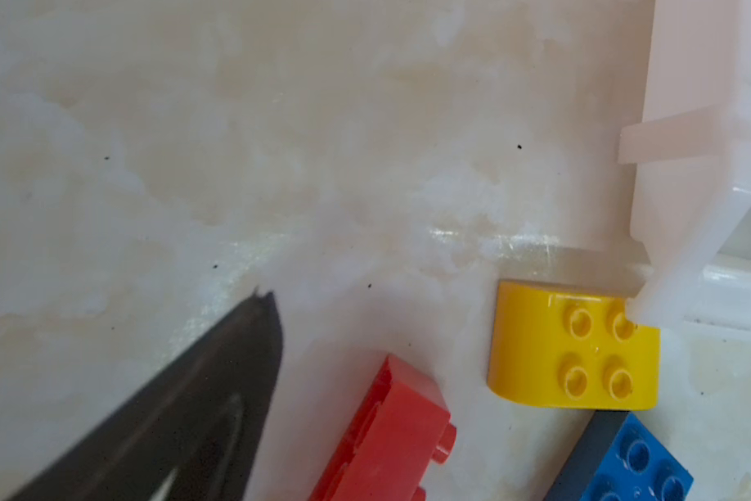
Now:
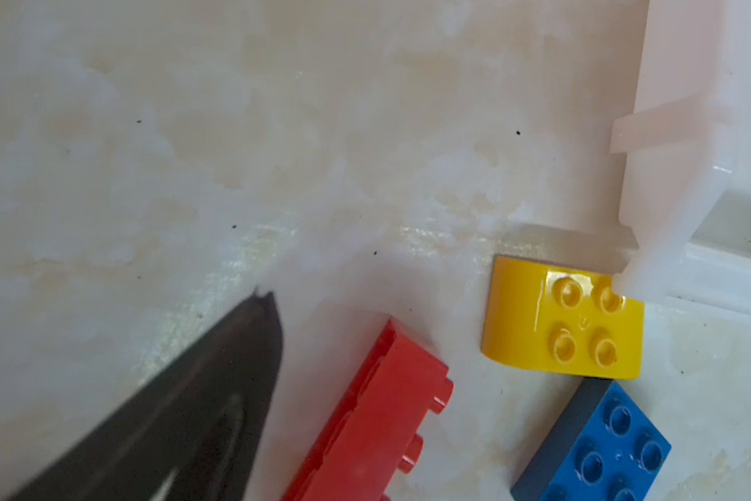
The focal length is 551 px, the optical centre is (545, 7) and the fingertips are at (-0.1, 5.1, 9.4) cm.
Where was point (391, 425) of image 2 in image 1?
[391, 477]
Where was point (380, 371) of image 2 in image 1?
[378, 416]
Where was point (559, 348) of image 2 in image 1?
[570, 381]
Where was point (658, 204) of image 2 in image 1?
[674, 222]
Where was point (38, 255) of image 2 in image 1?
[1, 309]
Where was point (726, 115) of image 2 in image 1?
[746, 130]
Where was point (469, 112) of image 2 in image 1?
[465, 127]
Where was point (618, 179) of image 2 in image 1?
[628, 192]
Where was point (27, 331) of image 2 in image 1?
out of view
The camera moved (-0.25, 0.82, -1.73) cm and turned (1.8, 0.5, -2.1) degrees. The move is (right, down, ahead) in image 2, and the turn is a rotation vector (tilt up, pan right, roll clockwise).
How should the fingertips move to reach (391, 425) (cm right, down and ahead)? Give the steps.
Match in image 1: (391, 477)
Lens distortion: small
Corrected for the turn = (391, 477) rotated by (-1.8, -0.5, 2.1) degrees = (363, 503)
Parallax in y = 503 - 425 = 78 px
Pixels from centre = 503 - 7 = 496 px
Depth = (focal length * move down - pixels from centre * move ahead) / parallax = (551 * 0.82 - 496 * (-1.73)) / 78 = (451.82 - (-858.08)) / 78 = 1309.9 / 78 = 16.8 cm
Right of the camera ~ -4.7 cm
Down from the camera ~ 11.9 cm
From the fingertips = (right, down, depth) - fingertips = (-4.7, 11.9, 16.8) - (-0.1, 5.1, 9.4) = (-4.6, 6.8, 7.4) cm
Between the fingers? no
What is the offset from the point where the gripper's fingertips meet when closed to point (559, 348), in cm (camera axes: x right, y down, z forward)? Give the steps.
Match in image 1: (570, 381)
Lens distortion: small
Corrected for the turn = (570, 381) rotated by (-1.8, -0.5, 2.1) degrees = (551, 407)
Parallax in y = 407 - 348 = 59 px
Pixels from centre = 407 - 7 = 400 px
Depth = (focal length * move down - pixels from centre * move ahead) / parallax = (551 * 0.82 - 400 * (-1.73)) / 59 = (451.82 - (-692)) / 59 = 1143.82 / 59 = 19.4 cm
Right of the camera ~ 0.5 cm
Down from the camera ~ 11.3 cm
From the fingertips = (right, down, depth) - fingertips = (0.5, 11.3, 19.4) - (-0.1, 5.1, 9.4) = (0.6, 6.2, 10.0) cm
Between the fingers? no
